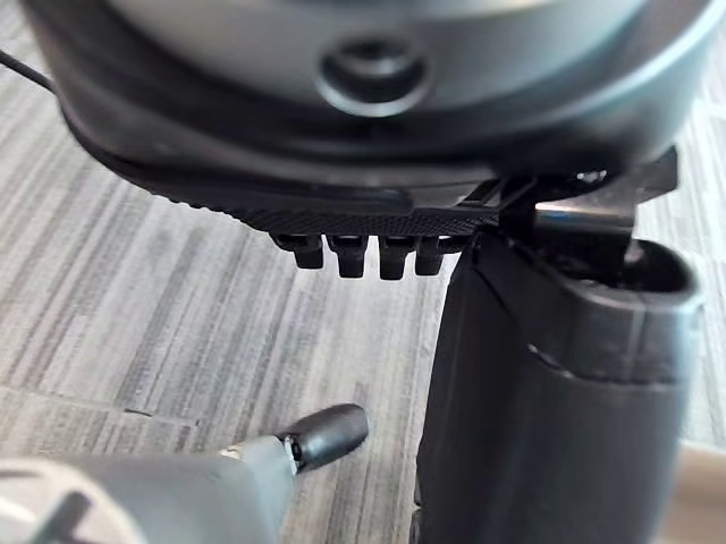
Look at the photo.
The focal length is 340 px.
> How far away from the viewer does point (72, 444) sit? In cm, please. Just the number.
49.4
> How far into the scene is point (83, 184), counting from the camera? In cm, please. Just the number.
59.6
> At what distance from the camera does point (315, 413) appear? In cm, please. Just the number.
52.0
